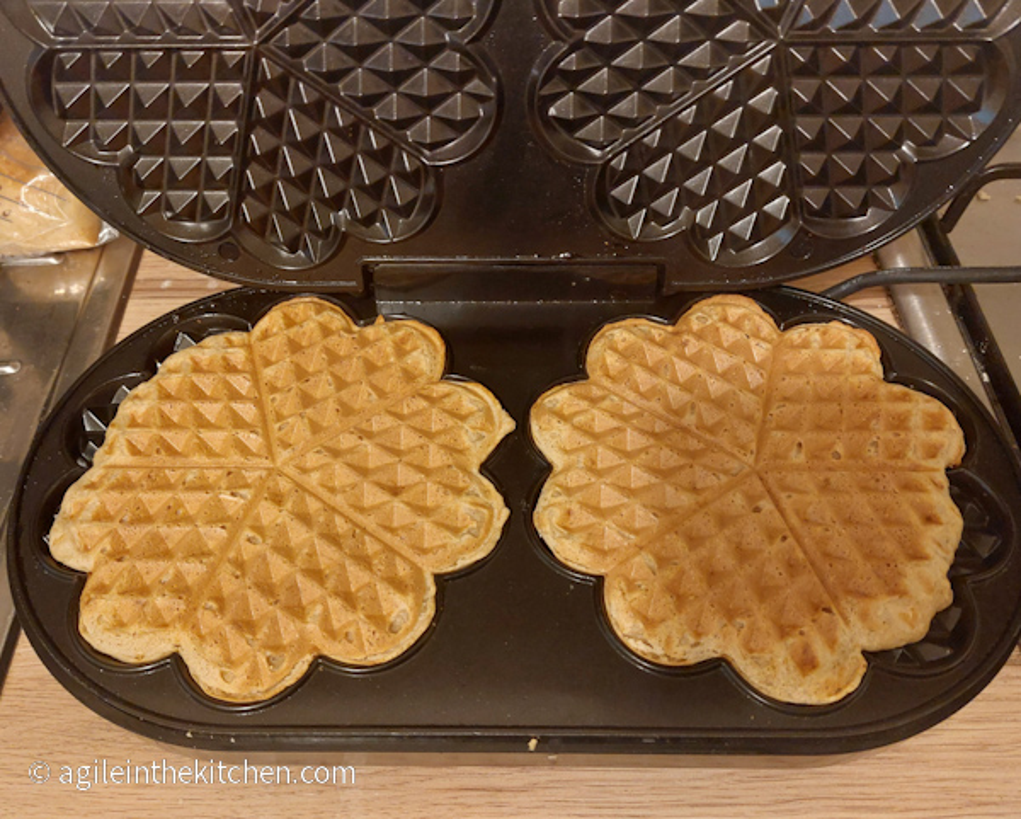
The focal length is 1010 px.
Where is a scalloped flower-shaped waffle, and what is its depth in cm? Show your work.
Location: (285, 499)
Edges: (80, 605), (489, 394)
Size in pixels = √((489 - 80)² + (605 - 394)²) = 460 px
Real size ≈ 15.8 cm
Distance from the camera = focal length · real size / size in pixels = 1010 · 15.8 / 460 = 34.7 cm
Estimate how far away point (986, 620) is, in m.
0.320
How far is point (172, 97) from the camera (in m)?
0.342
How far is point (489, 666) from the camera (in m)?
0.318
